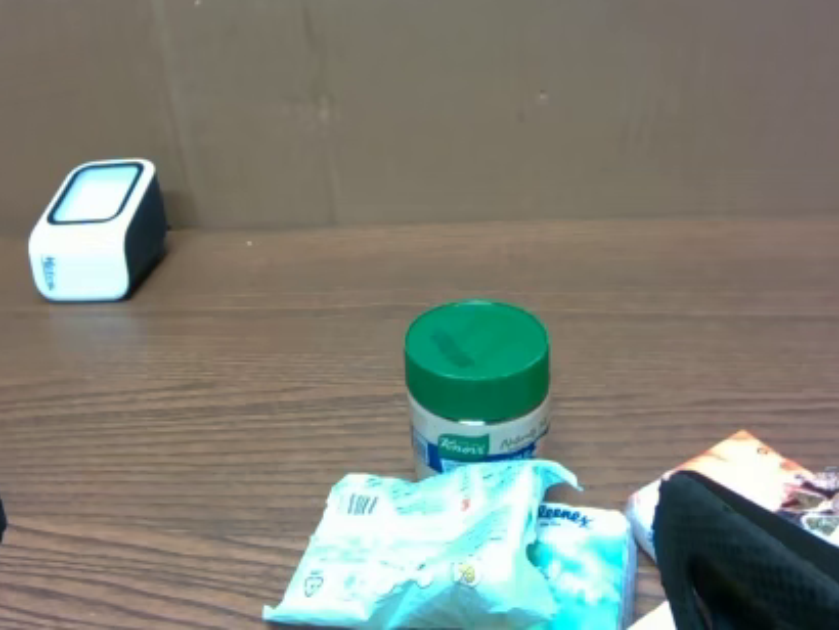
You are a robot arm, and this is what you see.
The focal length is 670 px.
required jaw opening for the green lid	0.060 m
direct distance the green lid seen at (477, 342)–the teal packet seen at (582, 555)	0.094 m
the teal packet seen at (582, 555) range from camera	0.256 m
